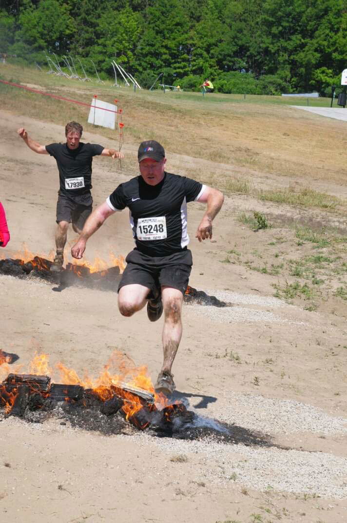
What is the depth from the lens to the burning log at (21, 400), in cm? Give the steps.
Opposite edges: (27, 385), (16, 416)
True size across the view ≈ 25.8 cm
Apparent size = sqrt((27 - 16)^2 + (416 - 385)^2) = 33 px
Focal length ≈ 700 px
Depth = focal length * true size / apparent size = 700 * 25.8 / 33 = 547.3 cm
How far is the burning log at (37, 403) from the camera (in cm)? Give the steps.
Opposite edges: (35, 392), (35, 411)
True size across the view ≈ 14.8 cm
Apparent size = 411 - 392 = 19 px
Depth = focal length * true size / apparent size = 700 * 14.8 / 19 = 545.3 cm
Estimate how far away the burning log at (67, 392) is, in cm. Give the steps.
Opposite edges: (49, 391), (84, 394)
True size across the view ≈ 28.9 cm
Apparent size = sqrt((84 - 49)^2 + (394 - 391)^2) = 35 px
Depth = focal length * true size / apparent size = 700 * 28.9 / 35 = 578.0 cm
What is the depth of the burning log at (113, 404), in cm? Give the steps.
Opposite edges: (101, 412), (122, 400)
True size across the view ≈ 19.8 cm
Apparent size = sqrt((122 - 101)^2 + (412 - 400)^2) = 24 px
Depth = focal length * true size / apparent size = 700 * 19.8 / 24 = 577.5 cm
